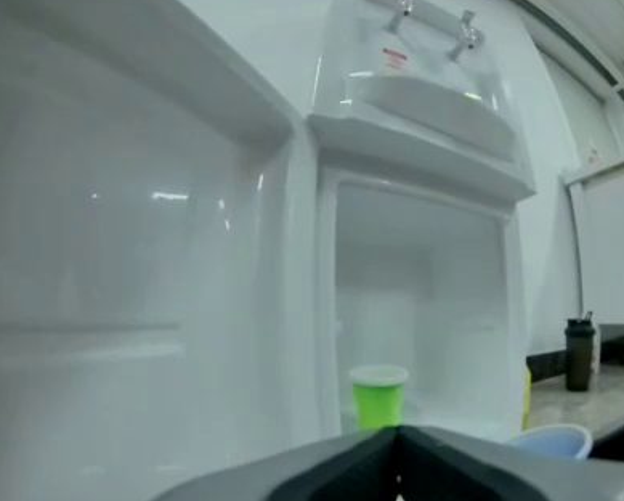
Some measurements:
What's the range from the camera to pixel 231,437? 13.3 cm
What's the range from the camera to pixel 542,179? 67.6 cm
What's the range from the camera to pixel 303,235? 18.9 cm
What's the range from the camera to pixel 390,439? 7.5 cm
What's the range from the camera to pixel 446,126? 22.0 cm
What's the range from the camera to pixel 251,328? 15.9 cm
